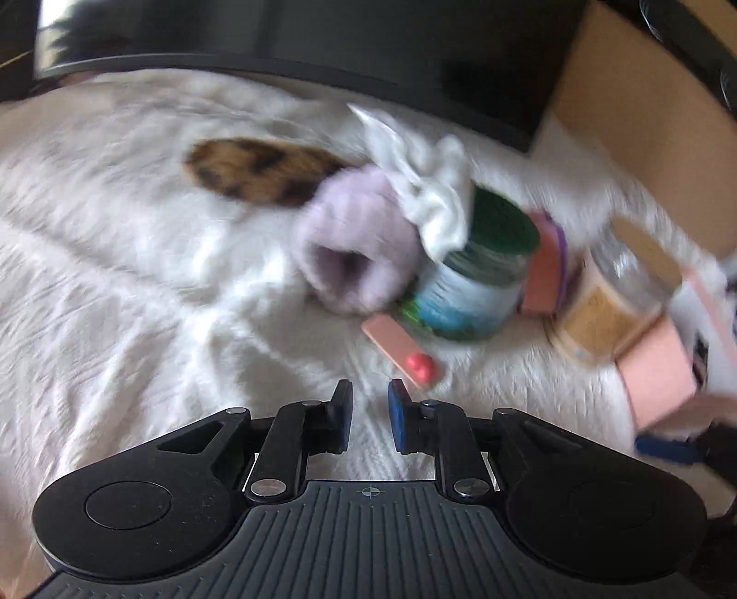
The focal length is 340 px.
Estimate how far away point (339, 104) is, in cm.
31.9
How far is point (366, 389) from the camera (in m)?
0.177
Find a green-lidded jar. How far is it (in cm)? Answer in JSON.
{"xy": [464, 298], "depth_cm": 17.6}
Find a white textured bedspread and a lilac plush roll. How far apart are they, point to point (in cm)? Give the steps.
White textured bedspread: at (155, 304), depth ≈ 16.7 cm
Lilac plush roll: at (359, 252), depth ≈ 16.4 cm
Difference in the image plane ≈ 11.9 cm
Depth difference = 16.7 − 16.4 = 0.3 cm
Distance = √(difference in the image plane² + depth difference²) = √(11.9² + 0.3²) = 11.9 cm
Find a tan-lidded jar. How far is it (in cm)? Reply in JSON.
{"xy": [625, 284], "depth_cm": 17.2}
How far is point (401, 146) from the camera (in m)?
0.136
